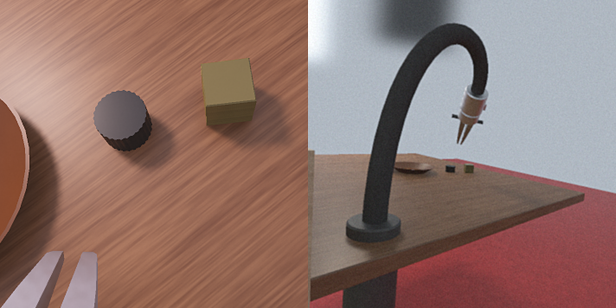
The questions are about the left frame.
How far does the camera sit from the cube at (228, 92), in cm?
It's 24.7 cm away.
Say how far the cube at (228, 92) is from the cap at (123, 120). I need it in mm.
Just about 78 mm.
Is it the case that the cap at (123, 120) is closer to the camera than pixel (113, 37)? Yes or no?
Yes.
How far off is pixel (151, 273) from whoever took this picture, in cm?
Roughly 25.1 cm from the viewpoint.
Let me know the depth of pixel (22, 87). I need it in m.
0.317 m from the camera.
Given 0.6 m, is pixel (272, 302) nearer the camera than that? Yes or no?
Yes.
